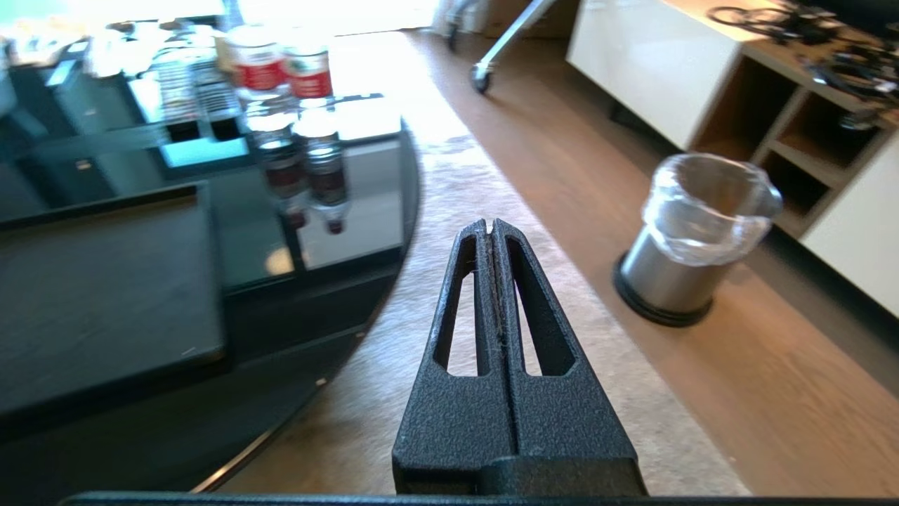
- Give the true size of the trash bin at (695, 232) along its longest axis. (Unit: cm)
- That's around 36.6 cm.
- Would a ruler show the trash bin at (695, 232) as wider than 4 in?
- Yes.
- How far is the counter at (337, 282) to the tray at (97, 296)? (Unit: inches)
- About 9.0 in.
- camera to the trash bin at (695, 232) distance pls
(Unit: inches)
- About 32.2 in from the camera.
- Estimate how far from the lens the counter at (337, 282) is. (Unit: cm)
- About 47.2 cm.
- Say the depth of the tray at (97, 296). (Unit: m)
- Around 0.442 m.
